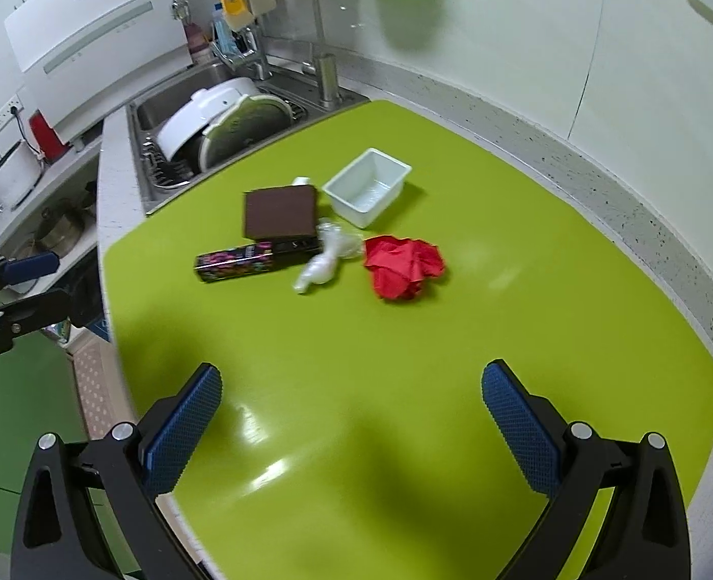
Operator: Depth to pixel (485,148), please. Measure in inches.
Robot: 14.7 inches.
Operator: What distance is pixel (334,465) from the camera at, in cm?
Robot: 19.9 centimetres.
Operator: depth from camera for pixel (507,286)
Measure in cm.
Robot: 26.3 centimetres.
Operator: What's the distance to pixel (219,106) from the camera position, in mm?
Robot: 406 millimetres.
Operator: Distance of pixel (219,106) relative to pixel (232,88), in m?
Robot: 0.045 metres.
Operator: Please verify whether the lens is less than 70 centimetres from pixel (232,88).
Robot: Yes.
